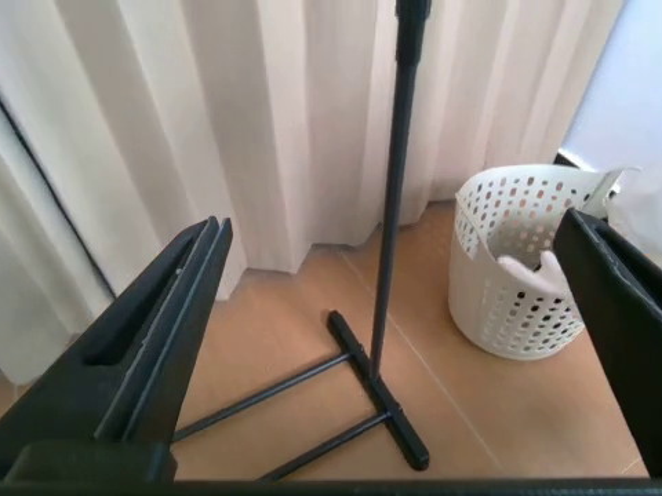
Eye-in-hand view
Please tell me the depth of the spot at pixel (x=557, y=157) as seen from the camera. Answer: approximately 147.8 centimetres
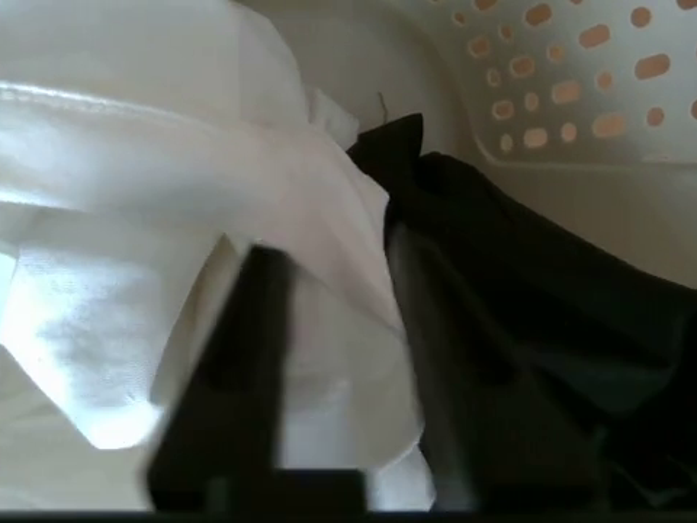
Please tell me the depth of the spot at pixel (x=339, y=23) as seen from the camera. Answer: approximately 44.0 centimetres
